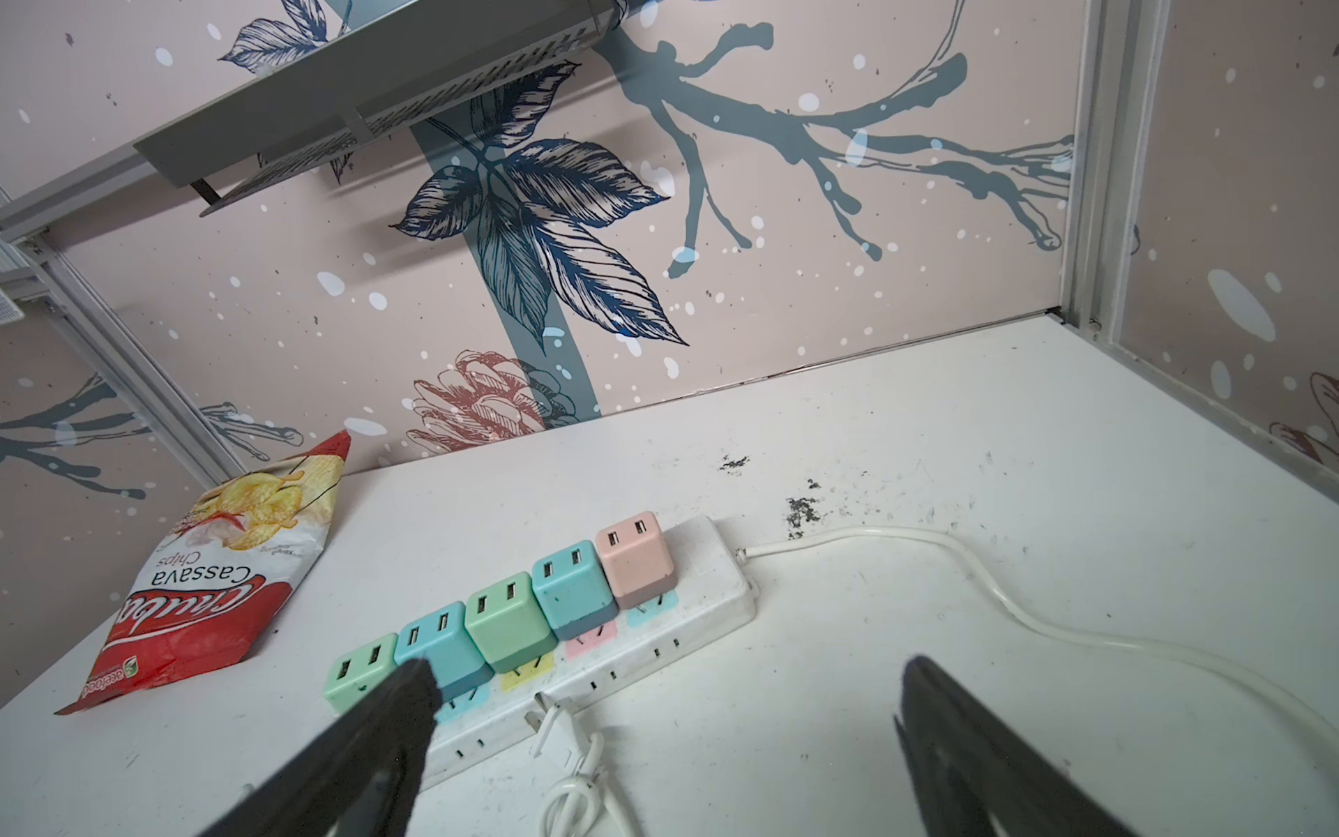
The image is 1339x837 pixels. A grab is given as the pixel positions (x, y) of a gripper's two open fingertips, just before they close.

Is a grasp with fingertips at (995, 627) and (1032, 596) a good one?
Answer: Yes

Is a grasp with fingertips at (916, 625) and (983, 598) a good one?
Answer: No

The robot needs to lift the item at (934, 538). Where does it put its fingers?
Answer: [[947, 583], [988, 561]]

